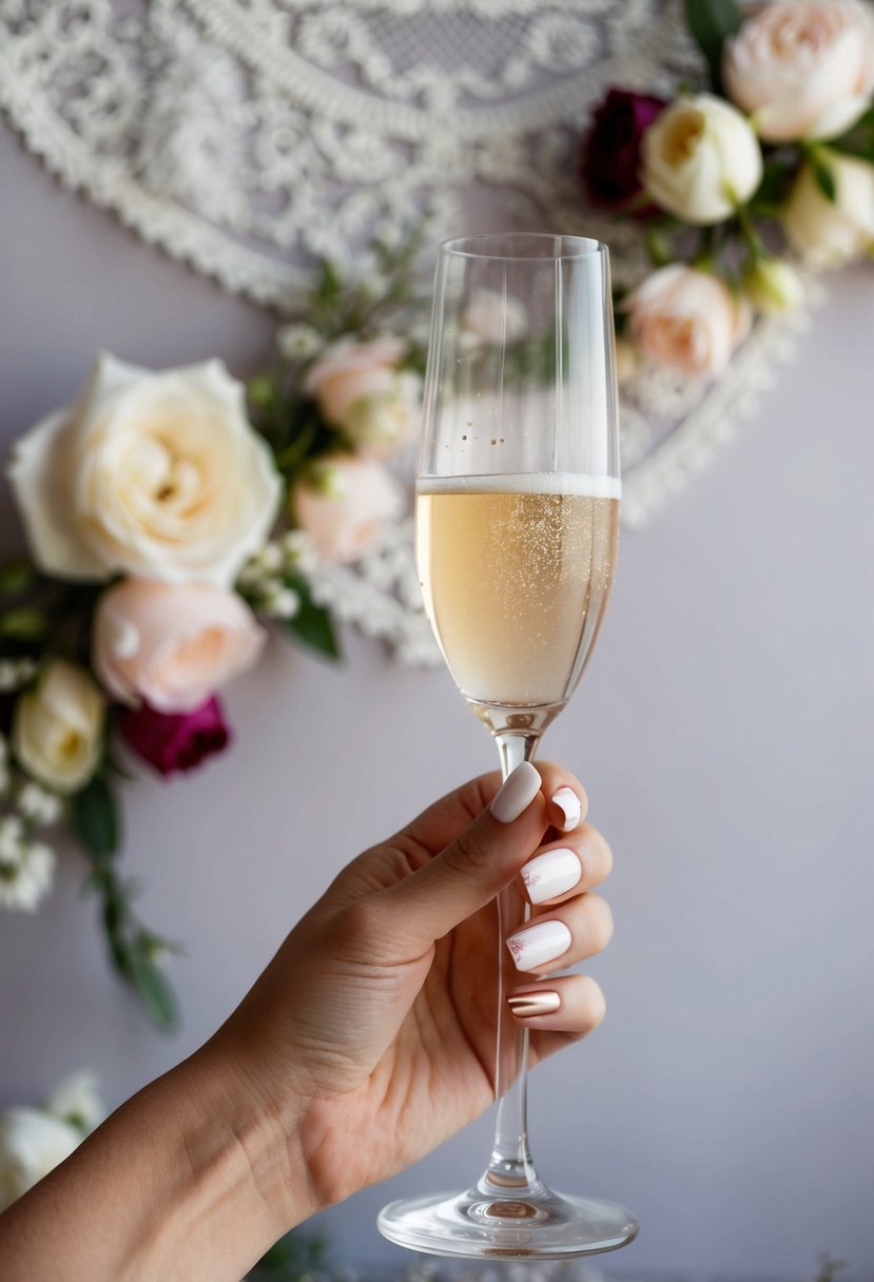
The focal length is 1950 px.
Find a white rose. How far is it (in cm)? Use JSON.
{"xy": [148, 479], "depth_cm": 64.2}
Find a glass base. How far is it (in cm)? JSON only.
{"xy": [507, 1224], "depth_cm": 43.3}
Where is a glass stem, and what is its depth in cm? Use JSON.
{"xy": [510, 1034], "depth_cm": 45.4}
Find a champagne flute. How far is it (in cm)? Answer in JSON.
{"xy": [517, 618], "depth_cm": 42.9}
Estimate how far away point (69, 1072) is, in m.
0.720
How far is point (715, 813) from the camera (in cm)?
71.7
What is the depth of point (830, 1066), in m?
0.715
